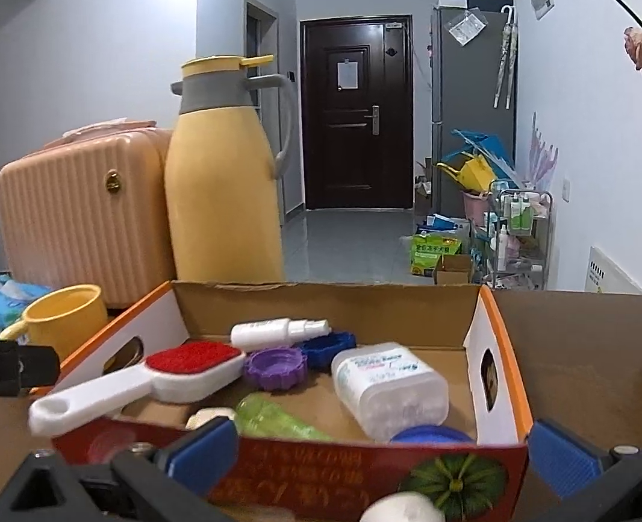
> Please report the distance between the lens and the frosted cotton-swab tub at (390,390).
27.7 cm
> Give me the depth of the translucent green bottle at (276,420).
28.6 cm
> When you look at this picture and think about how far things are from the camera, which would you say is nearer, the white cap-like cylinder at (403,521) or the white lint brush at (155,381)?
the white cap-like cylinder
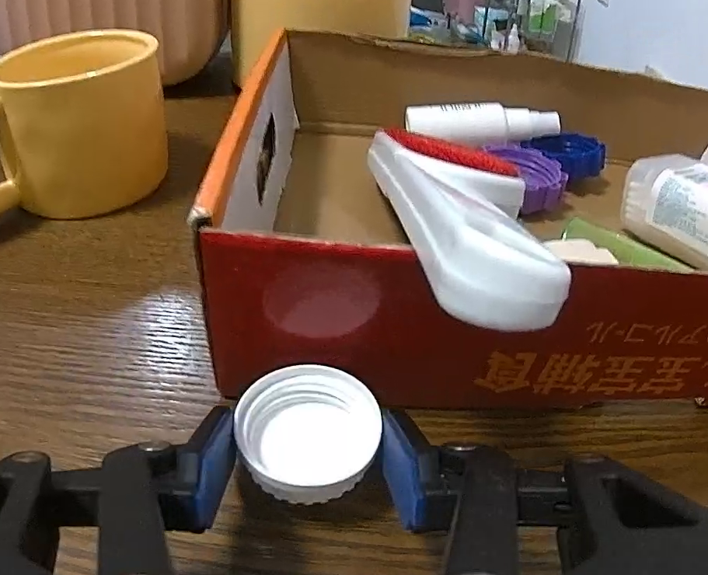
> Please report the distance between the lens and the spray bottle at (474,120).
32.8 cm
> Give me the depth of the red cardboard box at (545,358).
17.8 cm
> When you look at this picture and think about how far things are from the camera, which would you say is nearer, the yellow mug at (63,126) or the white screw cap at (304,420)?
the white screw cap
